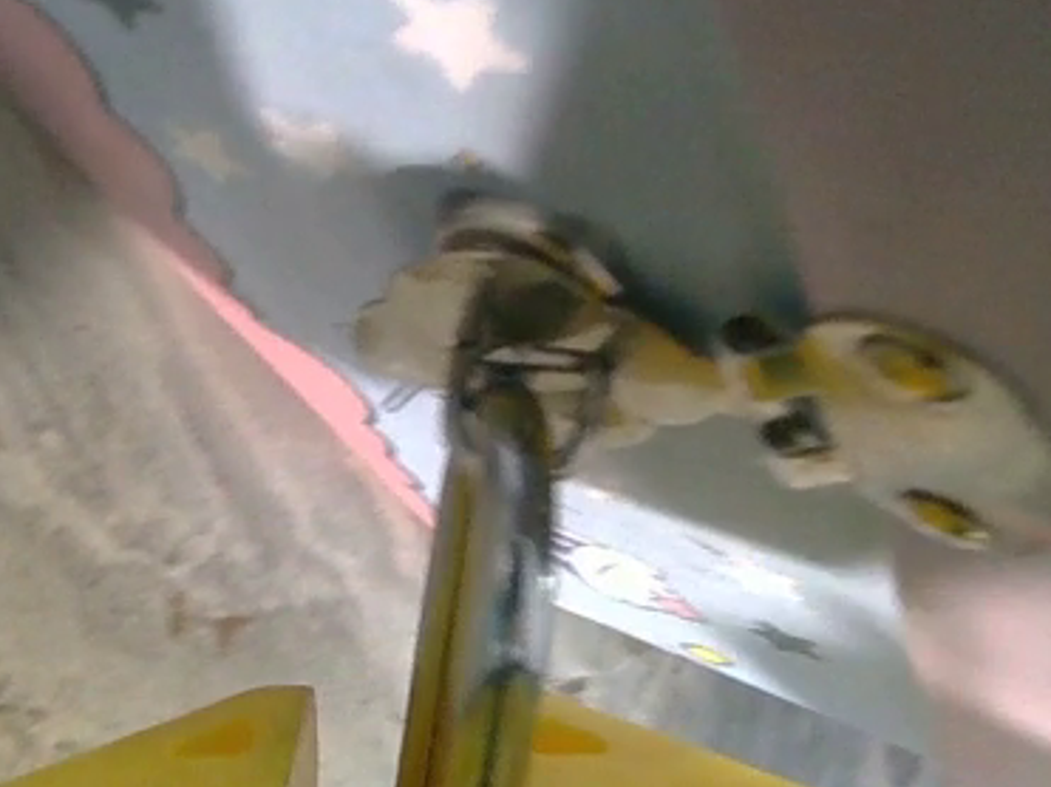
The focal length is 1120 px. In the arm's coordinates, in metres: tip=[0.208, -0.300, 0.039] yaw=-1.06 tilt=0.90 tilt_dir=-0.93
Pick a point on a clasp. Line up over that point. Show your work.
Clasp: pixel (692, 366)
Spot straight below the gripper: (178, 630)
Error right in the picture ≈ -0.007 m (measured parallel to the ground, though from here the point appears right of the landing spot)
Error up in the picture ≈ 0.043 m
Picture right, in the arm's axes = (cos(yaw), sin(yaw)) = (cos(-1.06), sin(-1.06)) = (0.489, -0.872)
Picture up, in the arm's axes = (-sin(yaw), cos(yaw)) = (0.872, 0.489)
Move = error right × picture right + error up × picture up = -0.007 × (0.489, -0.872) + 0.043 × (0.872, 0.489) = (0.034, 0.027) m
Target = tip + move = (0.208, -0.300) + (0.034, 0.027) = (0.242, -0.273) m
Length of the move = √(0.034² + 0.027²) = 0.043 m
Lined up already (within 0.02 m)? 0.043 ≥ 0.02, so no
